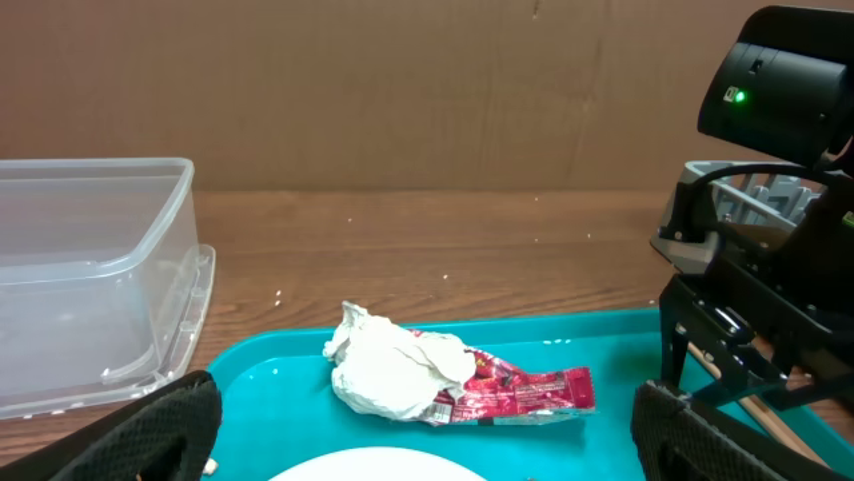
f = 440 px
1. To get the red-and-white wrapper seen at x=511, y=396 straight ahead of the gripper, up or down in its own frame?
Down
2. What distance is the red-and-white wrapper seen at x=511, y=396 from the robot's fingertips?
Approximately 20.3 centimeters
